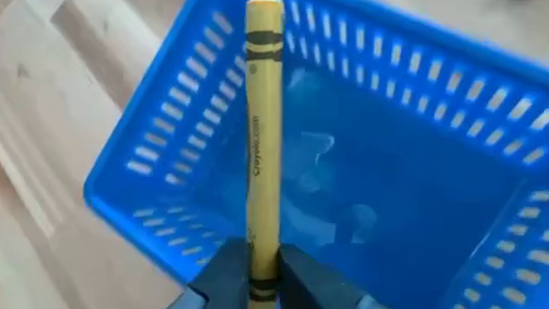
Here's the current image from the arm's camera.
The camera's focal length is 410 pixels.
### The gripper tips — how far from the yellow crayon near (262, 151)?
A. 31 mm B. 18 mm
A. 31 mm

